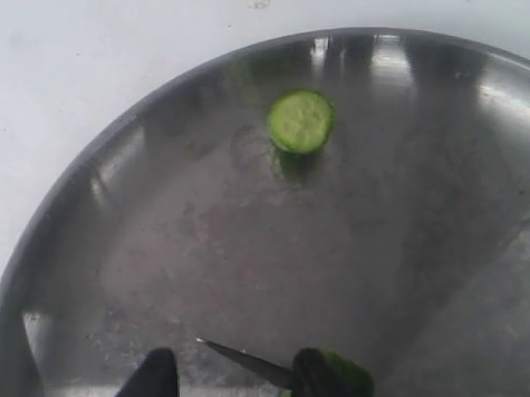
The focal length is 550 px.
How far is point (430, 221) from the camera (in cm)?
19.8
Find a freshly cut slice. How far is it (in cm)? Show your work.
Position in the image: (301, 116)
Opposite edges: (268, 121), (333, 121)
Size in the image = 333 - 268 = 65 px
Physical size: about 2.3 cm
Distance = focal length * physical size / size in the image = 550 * 2.3 / 65 = 19.5 cm
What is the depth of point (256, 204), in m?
0.201
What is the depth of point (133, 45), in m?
0.225
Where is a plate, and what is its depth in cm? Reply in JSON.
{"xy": [418, 250], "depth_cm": 19.6}
